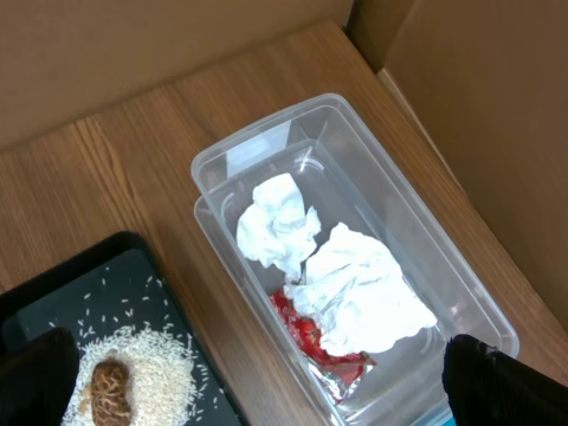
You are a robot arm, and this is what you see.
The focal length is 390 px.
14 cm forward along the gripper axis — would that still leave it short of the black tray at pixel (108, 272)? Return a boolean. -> True
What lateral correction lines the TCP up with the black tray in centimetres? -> 17.4 to the left
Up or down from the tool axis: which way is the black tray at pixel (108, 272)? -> down
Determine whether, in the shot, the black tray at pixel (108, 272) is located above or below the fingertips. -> Above
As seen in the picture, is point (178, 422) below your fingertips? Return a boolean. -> True
